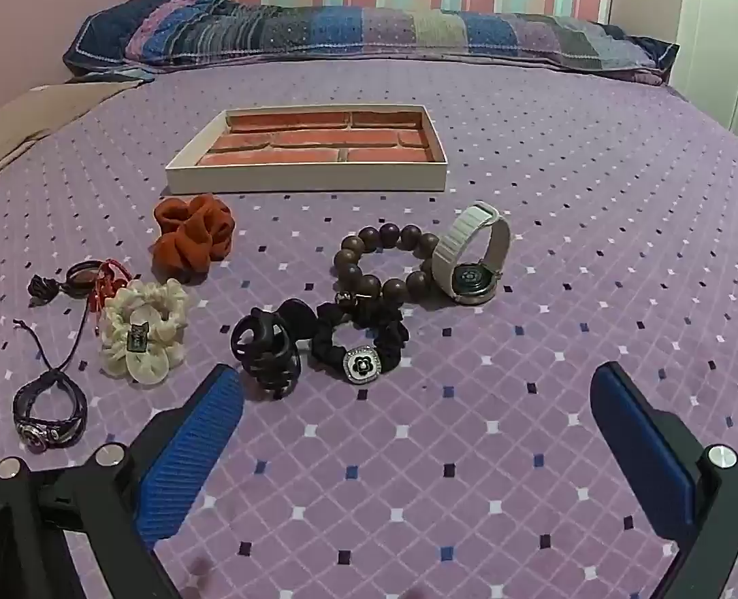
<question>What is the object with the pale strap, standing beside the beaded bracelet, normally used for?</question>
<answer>Telling the time</answer>
<question>Which of the black scrunchie near (359,343) and the point at (617,42) is at the greater distance from the camera?</question>
<answer>the point at (617,42)</answer>
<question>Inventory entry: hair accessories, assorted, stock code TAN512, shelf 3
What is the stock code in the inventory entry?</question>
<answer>TAN512</answer>
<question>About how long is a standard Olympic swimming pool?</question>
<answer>50 metres</answer>
<question>Which of the point at (108,4) or the point at (504,476) is the shorter distance from the camera?</question>
<answer>the point at (504,476)</answer>
<question>How much farther into the scene does the point at (574,113) lie than the point at (307,340), in centimetres? A rough figure will do. Don't use digits.</question>
<answer>forty-four centimetres</answer>
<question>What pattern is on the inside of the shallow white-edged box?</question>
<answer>A red brick pattern</answer>
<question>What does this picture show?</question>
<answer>A robot gripper faces a bed where hair accessories, bracelets, a watch and a shallow box are laid out.</answer>
<question>How far is the black scrunchie near (359,343) away from the point at (504,476), in centimetres? A rough figure will do. Don't use digits.</question>
<answer>thirteen centimetres</answer>
